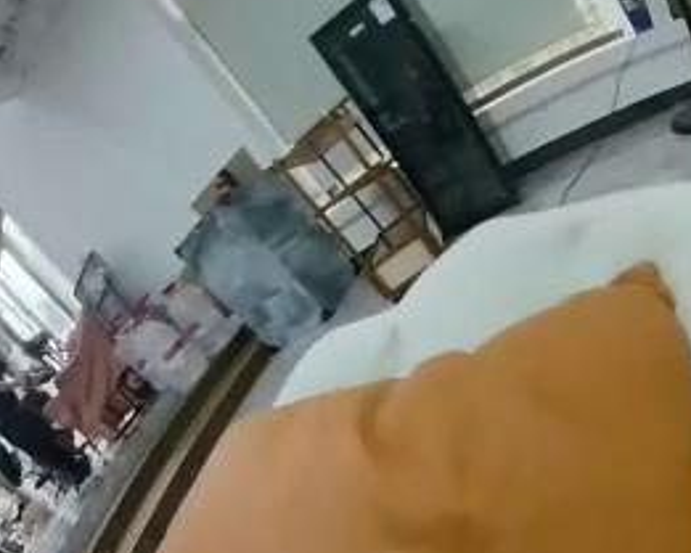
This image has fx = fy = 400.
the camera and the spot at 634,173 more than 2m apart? no
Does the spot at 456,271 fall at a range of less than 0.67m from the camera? yes
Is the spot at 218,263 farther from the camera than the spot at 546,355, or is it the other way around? spot at 218,263
